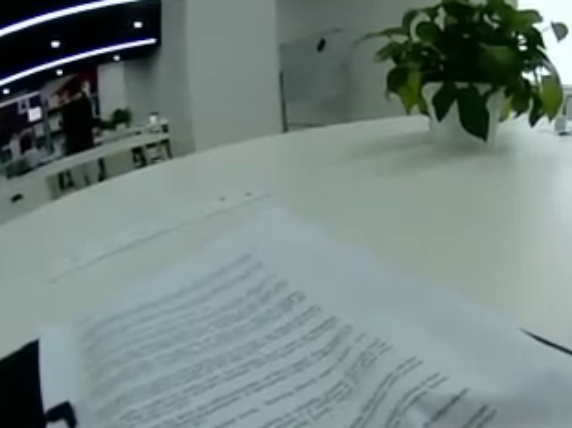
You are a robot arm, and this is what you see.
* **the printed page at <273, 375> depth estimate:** 0.160 m.
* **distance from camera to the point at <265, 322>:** 0.201 m.
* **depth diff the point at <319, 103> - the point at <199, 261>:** 3.072 m.
